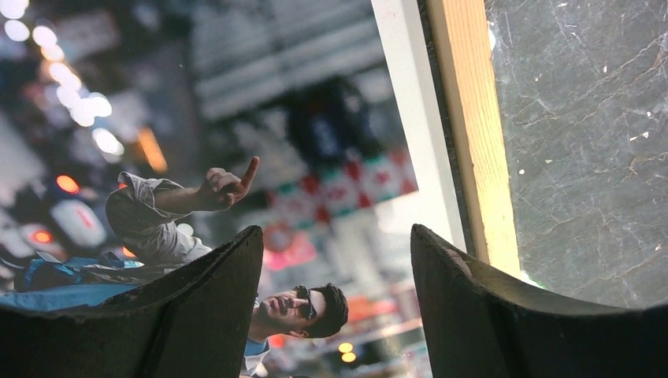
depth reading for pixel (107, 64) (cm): 13.4
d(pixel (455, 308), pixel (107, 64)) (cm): 15.4
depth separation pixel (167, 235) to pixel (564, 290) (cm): 3.5
